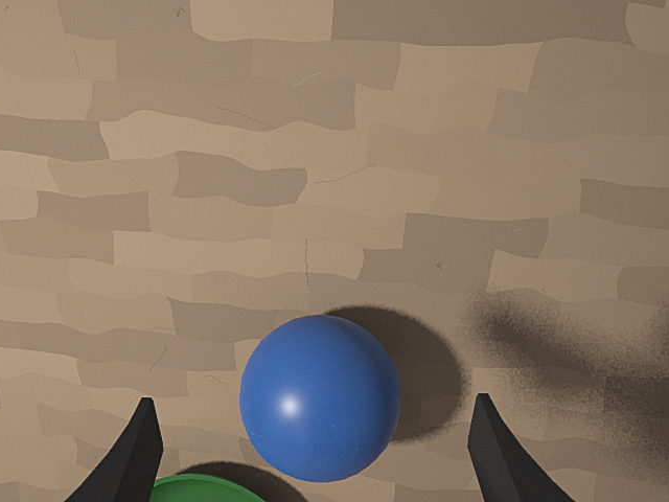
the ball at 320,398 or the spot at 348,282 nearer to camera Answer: ball at 320,398
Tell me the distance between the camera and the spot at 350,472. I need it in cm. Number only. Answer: 19.5
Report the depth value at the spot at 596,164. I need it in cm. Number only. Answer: 21.4
